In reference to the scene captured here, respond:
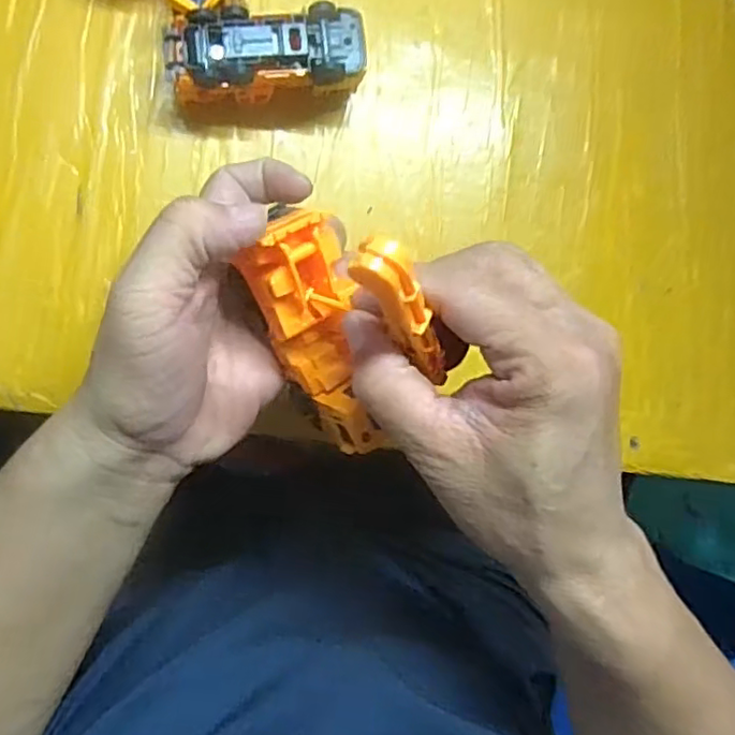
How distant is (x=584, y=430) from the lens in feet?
0.720

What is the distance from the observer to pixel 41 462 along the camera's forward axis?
9.61 inches

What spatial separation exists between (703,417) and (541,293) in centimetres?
23.4

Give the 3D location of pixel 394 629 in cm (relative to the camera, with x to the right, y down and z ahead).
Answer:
(1.3, 13.1, 35.1)

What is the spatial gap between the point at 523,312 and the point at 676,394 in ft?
0.758

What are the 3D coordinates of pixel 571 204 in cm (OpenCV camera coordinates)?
(12.2, -9.9, 39.8)

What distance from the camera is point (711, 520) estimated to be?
1.337m

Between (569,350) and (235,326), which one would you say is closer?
(569,350)

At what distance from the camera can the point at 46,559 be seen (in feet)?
0.842

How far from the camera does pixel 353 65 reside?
1.097 feet

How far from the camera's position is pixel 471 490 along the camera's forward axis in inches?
9.21

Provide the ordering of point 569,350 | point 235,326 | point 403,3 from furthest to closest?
point 403,3 → point 235,326 → point 569,350

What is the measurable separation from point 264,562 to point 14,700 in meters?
0.142

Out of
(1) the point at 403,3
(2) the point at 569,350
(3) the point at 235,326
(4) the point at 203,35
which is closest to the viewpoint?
(2) the point at 569,350

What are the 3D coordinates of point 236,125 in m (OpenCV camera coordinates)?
(-0.074, -0.137, 0.356)

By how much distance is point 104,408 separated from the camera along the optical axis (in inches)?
9.09

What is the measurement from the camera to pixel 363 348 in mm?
238

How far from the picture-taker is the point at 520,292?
0.754ft

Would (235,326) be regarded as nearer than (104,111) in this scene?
Yes

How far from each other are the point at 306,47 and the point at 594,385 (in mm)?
227

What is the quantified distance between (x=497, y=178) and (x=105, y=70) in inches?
9.15

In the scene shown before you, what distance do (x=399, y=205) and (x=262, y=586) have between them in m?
0.224

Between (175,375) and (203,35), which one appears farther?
(203,35)
